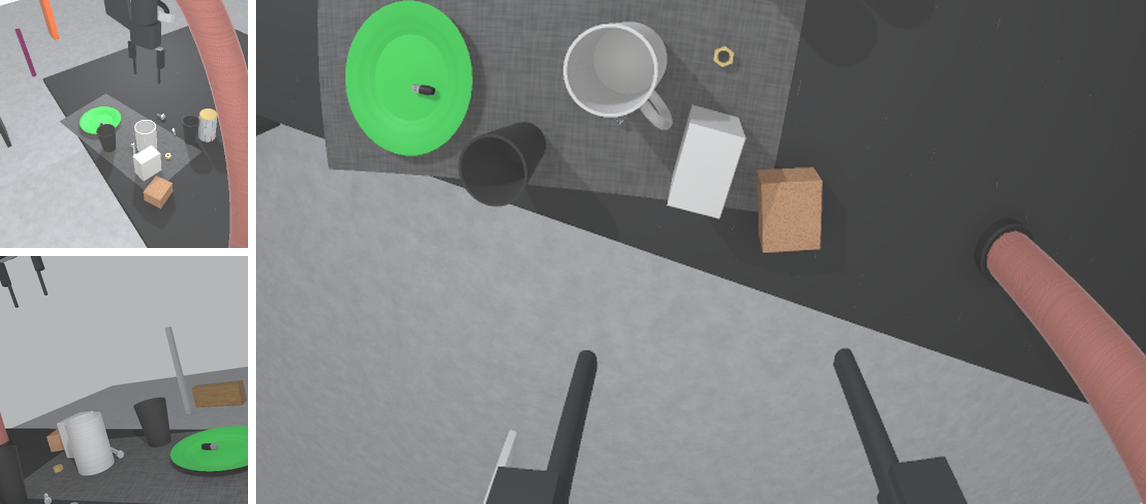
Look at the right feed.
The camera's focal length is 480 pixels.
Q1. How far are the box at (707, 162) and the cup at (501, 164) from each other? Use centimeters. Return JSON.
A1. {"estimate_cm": 23.7}

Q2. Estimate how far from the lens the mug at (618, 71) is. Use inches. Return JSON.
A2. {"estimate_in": 18.7}

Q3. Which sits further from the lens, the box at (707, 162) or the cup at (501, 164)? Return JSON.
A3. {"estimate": "cup"}

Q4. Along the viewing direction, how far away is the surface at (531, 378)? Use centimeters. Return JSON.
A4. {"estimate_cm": 157.2}

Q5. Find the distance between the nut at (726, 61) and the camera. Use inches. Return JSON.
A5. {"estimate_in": 18.3}

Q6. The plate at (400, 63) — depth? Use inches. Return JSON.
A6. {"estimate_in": 18.1}

